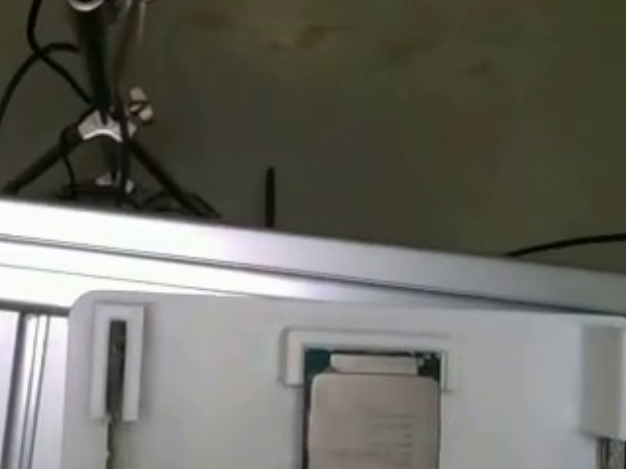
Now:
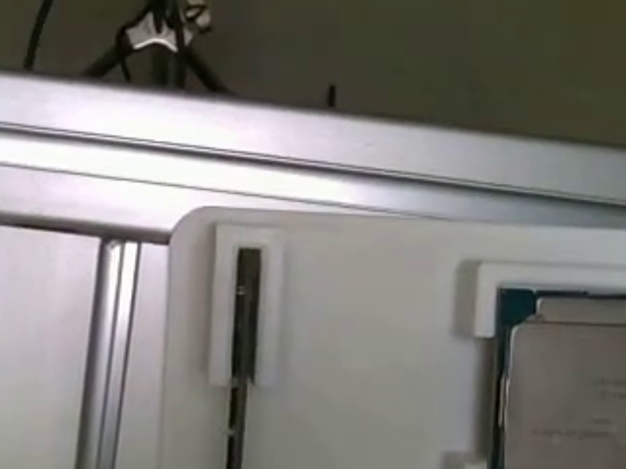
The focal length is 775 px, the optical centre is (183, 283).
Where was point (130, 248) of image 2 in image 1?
[42, 319]
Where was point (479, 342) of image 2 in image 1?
[292, 388]
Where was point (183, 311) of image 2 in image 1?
[77, 366]
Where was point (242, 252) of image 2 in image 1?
[113, 323]
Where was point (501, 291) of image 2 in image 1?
[305, 350]
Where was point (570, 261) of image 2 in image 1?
[358, 329]
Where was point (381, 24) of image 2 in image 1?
[316, 112]
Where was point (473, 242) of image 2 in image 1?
[287, 315]
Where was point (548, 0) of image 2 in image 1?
[466, 91]
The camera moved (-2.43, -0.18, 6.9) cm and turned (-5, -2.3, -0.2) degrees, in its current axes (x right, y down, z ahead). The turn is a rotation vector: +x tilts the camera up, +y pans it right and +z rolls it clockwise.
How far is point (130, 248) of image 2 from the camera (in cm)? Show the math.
Same point in image 1: (42, 319)
Lens distortion: small
With the camera's turn undone = (42, 319) rotated by (5, 2.3, 0.2) degrees = (74, 251)
Disparity in x = 74 - 130 = -56 px
Pixels from centre = 74 - 183 = -109 px
Depth = (focal length * move right - pixels from centre * move ahead) / disparity = (775 * (-2.43) - (-109) * 6.9) / (-56) = (-1883.25 - (-752.1)) / (-56) = -1131.15 / (-56) = 20.2 cm
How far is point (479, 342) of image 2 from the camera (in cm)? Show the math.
Same point in image 1: (292, 388)
Lens distortion: small
With the camera's turn undone = (292, 388) rotated by (5, 2.3, 0.2) degrees = (323, 321)
Disparity in x = 323 - 479 = -156 px
Pixels from centre = 323 - 183 = 140 px
Depth = (focal length * move right - pixels from centre * move ahead) / disparity = (775 * (-2.43) - 140 * 6.9) / (-156) = (-1883.25 - 966) / (-156) = -2849.25 / (-156) = 18.3 cm
